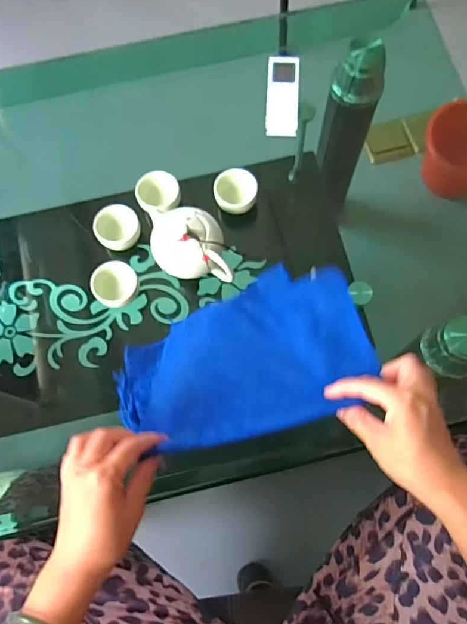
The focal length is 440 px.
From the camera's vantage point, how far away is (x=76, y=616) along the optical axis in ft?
1.01

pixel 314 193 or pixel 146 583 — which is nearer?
pixel 146 583

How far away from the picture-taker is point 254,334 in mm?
486

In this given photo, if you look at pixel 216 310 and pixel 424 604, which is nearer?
pixel 424 604

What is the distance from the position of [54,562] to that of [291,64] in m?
0.70

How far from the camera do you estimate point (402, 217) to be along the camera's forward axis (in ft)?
3.73

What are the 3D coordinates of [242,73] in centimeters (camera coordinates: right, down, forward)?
(1.7, -38.4, 77.5)

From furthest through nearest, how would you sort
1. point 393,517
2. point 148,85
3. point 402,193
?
point 402,193 > point 148,85 > point 393,517

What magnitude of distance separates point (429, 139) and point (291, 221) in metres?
0.45

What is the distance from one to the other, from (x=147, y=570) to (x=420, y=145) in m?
1.12

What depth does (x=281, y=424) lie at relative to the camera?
0.39m

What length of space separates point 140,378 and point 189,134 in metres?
0.51

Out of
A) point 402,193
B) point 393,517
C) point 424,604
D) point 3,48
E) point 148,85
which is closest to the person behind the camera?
point 424,604

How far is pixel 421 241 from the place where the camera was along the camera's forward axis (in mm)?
1131

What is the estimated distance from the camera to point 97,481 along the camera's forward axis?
1.131 ft

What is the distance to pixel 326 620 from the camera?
422 millimetres

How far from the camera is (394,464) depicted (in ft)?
1.11

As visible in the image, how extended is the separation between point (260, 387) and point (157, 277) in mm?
395

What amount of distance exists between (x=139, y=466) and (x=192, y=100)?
0.65 metres

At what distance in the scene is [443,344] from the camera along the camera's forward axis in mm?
572

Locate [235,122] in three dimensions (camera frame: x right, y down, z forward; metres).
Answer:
(0.005, -0.324, 0.817)

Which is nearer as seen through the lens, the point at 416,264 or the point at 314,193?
the point at 314,193

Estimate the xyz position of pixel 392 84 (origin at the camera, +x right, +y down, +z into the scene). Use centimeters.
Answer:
(46.1, -64.4, 133.8)
